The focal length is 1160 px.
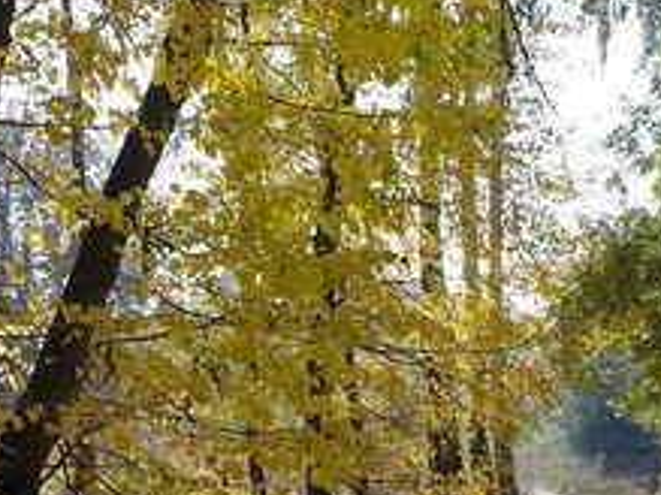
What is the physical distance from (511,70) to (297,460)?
848 centimetres

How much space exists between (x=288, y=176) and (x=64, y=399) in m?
1.50

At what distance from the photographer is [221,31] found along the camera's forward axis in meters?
4.93

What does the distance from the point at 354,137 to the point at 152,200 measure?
4.24 ft

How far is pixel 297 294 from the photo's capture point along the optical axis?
4302 millimetres

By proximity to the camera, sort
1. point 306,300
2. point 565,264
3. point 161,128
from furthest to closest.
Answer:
point 565,264 → point 161,128 → point 306,300

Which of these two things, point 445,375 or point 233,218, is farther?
point 445,375

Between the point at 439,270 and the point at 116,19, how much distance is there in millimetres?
5957

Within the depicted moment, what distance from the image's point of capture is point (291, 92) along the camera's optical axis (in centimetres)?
588

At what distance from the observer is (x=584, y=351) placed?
10.0 metres

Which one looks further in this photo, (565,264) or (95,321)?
(565,264)

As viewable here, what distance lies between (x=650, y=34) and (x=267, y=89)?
51.0 feet

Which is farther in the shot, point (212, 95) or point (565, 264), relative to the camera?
point (565, 264)

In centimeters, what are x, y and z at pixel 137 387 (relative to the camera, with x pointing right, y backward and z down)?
(-76, -472, 57)

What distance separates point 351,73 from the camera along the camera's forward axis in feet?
15.3

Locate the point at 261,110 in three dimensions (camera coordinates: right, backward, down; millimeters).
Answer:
(-272, -4890, -556)

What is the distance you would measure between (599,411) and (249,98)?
45854 mm

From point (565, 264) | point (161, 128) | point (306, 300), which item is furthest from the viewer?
point (565, 264)

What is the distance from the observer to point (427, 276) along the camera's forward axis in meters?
10.5

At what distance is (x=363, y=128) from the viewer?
4843 mm

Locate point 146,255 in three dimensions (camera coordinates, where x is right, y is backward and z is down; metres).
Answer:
(-0.75, -4.97, 0.04)

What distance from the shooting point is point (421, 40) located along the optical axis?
4289 mm

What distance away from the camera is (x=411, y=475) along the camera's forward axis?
29.9 feet
